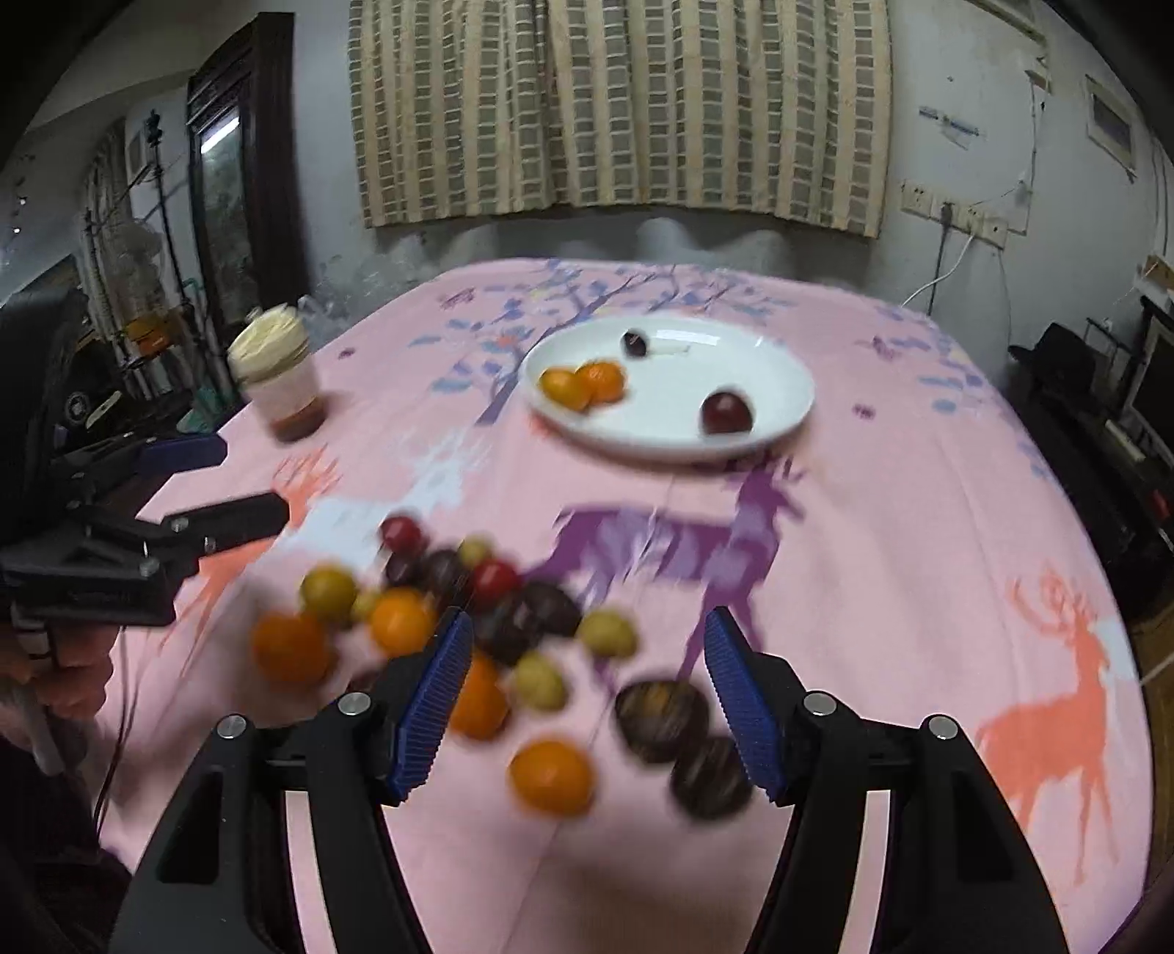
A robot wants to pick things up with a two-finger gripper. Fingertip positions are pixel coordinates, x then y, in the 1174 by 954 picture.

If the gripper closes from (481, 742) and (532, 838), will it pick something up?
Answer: No

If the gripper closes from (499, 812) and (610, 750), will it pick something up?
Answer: Yes

